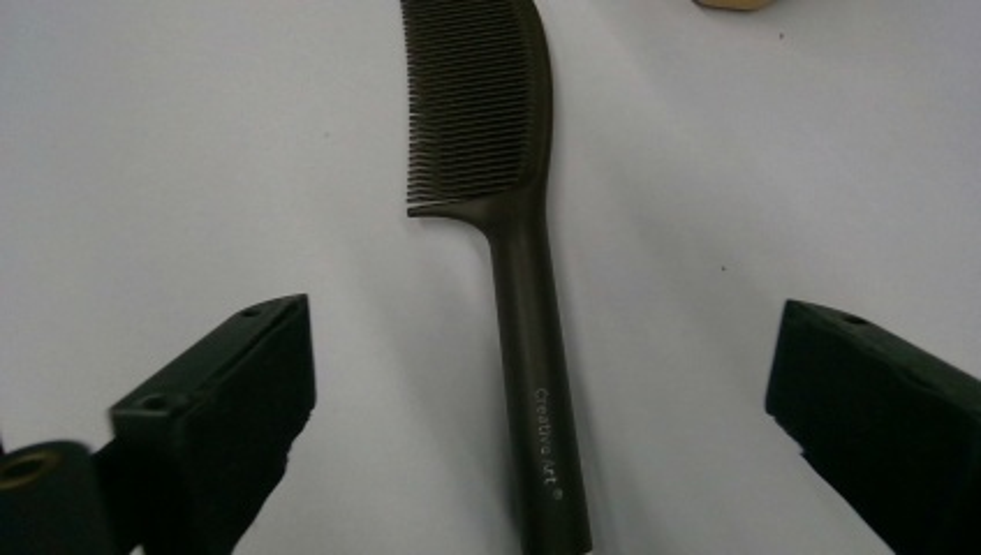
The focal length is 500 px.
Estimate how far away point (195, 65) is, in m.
0.19
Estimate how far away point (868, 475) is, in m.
0.07
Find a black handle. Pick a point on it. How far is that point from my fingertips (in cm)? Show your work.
Where the fingertips would meet: at (529, 306), depth ≈ 11.2 cm
Black handle: at (554, 514), depth ≈ 13.5 cm
Ahead = object depth − fingertip depth = 13.5 − 11.2 = 2.3 cm
Right of the fingertips ≈ 0.8 cm
Down from the fingertips ≈ 5.7 cm
Total distance = √(ahead² + right² + down²) = √(2.3² + 0.8² + 5.7²) = 6.2 cm
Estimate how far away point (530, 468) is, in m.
0.14
